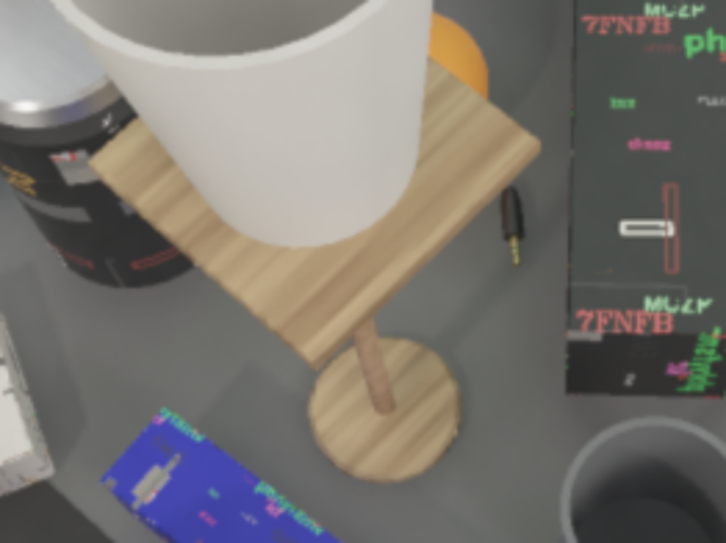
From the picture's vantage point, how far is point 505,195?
2.092 feet

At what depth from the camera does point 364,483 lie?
598 mm

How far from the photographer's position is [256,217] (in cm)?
38.4

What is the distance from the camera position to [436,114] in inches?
16.39

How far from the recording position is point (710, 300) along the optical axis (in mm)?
541

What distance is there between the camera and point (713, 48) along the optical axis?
587mm

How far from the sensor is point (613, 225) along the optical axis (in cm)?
55.8
